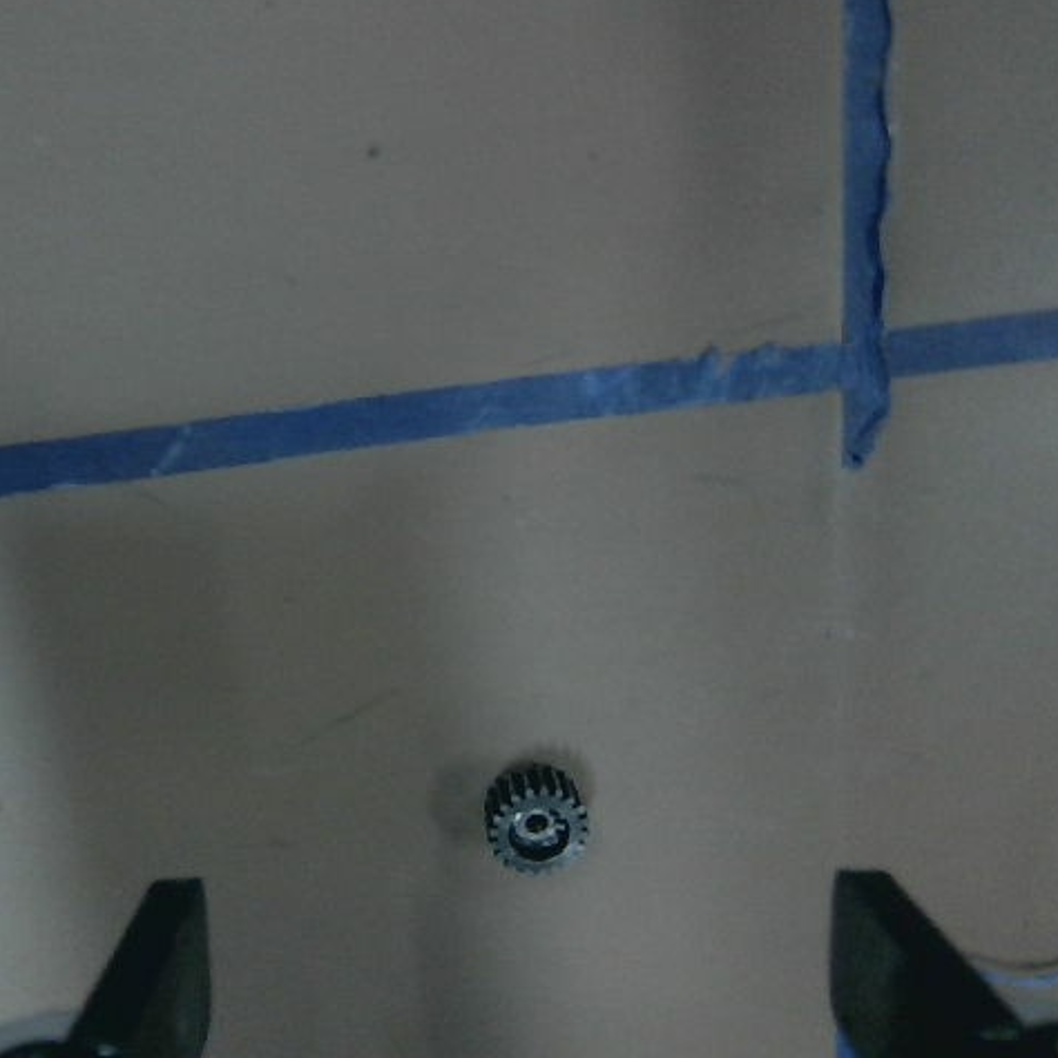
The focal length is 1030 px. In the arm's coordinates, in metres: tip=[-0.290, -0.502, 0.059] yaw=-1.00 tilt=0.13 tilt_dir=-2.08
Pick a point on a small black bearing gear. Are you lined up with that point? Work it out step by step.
Small black bearing gear: pixel (539, 822)
Spot straight below the gripper: (472, 724)
Error right in the image ≈ 0.013 m
Error up in the image ≈ -0.022 m
Image right, in the arm's axes = (cos(yaw), sin(yaw)) = (cos(-1.00), sin(-1.00)) = (0.540, -0.841)
Image up, in the arm's axes = (-sin(yaw), cos(yaw)) = (0.841, 0.540)
Move = error right · image right + error up · image up = 0.013 · (0.540, -0.841) + (-0.022) · (0.841, 0.540) = (-0.011, -0.023) m
Goal = tip + move = (-0.290, -0.502) + (-0.011, -0.023) = (-0.301, -0.525) m
Length of the move = √((-0.011)² + (-0.023)²) = 0.025 m
Lined up (within 0.02 m)? 0.025 ≥ 0.02, so no
